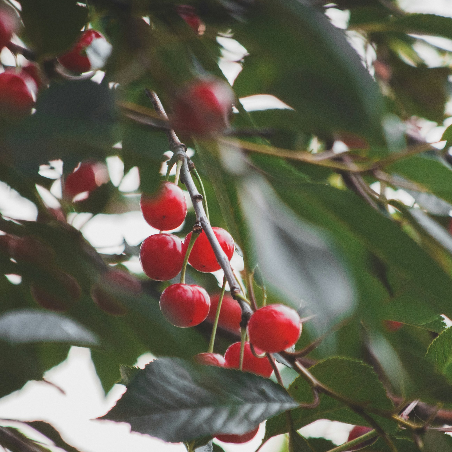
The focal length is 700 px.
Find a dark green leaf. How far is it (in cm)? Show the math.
Pixel: (197, 401)
Endpoints: (104, 416), (292, 399)
Size in the image = √((292 − 104)² + (416 − 399)²) = 189 px
Real size ≈ 6.3 cm
Depth = focal length × real size ÷ size in the image = 700 × 6.3 ÷ 189 = 23.3 cm
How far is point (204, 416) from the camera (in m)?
0.233
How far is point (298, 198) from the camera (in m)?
0.192
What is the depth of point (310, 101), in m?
0.174
